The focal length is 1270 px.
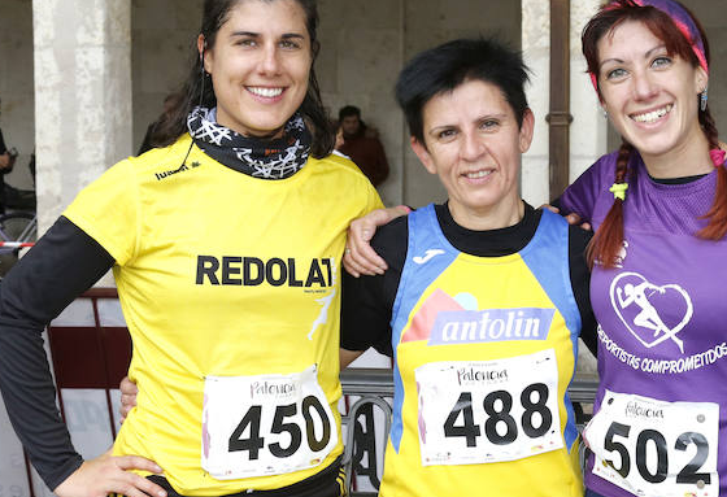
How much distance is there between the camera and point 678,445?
2403 millimetres

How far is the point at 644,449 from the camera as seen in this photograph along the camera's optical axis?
2435 millimetres

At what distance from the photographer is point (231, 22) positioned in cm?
266

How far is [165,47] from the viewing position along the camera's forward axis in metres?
15.0

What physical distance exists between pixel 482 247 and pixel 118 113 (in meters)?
6.34

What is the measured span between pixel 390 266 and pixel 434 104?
36 cm

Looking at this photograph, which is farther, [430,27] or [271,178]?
[430,27]

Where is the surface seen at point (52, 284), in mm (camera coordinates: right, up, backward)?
(-623, -73, -2605)

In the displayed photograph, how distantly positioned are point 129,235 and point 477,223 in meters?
0.71

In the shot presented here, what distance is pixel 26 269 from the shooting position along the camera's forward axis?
2.61 m

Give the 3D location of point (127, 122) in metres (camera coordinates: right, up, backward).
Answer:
(-1.60, 0.86, -8.81)

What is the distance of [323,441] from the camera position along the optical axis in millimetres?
2640

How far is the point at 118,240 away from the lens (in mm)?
2576

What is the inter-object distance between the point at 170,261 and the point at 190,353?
189mm

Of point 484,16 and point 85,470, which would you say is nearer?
point 85,470

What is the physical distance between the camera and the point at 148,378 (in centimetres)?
264

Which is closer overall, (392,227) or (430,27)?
(392,227)

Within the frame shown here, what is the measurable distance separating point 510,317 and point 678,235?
0.37 m

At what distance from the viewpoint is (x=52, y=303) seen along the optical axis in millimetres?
2633

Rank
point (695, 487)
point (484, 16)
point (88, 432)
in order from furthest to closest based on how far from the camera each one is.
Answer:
1. point (484, 16)
2. point (88, 432)
3. point (695, 487)

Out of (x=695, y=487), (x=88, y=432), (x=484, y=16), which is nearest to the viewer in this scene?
(x=695, y=487)

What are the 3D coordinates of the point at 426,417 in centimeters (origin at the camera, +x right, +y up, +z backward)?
(13, -33, -252)

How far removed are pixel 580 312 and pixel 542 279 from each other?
106mm
